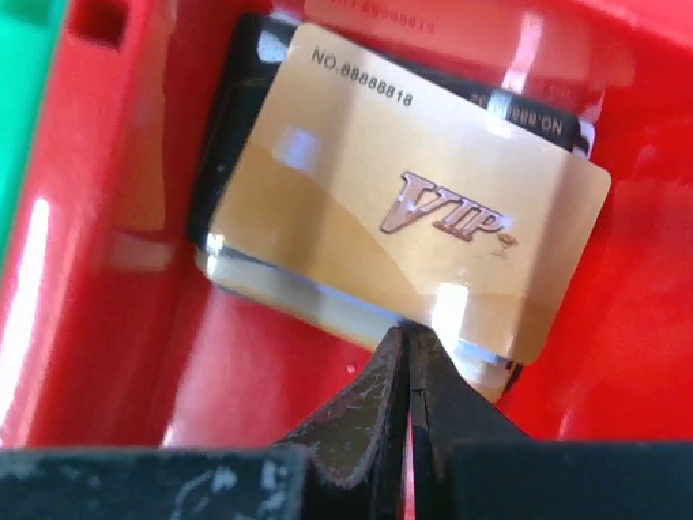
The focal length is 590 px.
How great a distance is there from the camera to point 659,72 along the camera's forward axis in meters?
0.106

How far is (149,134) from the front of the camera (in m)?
0.098

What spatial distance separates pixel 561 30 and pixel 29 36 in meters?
0.085

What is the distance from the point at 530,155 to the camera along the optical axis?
14.0 cm

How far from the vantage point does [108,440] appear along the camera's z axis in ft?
0.408

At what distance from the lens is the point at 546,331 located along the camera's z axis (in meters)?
0.145

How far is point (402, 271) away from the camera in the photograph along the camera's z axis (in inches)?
5.60

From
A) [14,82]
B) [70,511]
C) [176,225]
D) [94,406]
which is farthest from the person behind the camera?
[176,225]

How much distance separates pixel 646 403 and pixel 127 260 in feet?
0.328

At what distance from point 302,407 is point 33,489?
0.133 m

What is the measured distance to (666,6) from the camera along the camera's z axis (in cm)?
9.3

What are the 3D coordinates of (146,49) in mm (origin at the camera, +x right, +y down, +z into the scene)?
(-28, -30, 88)

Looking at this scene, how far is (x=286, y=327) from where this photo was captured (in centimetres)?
16.2

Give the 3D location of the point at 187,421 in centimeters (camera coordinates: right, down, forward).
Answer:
(-4.1, 4.3, 16.3)

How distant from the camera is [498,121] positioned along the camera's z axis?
0.139 m

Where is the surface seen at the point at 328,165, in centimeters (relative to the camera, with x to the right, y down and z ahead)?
(-0.4, -2.2, 13.9)

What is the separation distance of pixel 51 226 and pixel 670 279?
0.109m

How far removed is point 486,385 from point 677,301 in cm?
5.4

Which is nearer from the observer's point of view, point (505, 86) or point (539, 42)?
point (539, 42)

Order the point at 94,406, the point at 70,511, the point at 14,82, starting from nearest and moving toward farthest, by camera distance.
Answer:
1. the point at 70,511
2. the point at 14,82
3. the point at 94,406

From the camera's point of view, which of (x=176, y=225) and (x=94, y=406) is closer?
(x=94, y=406)
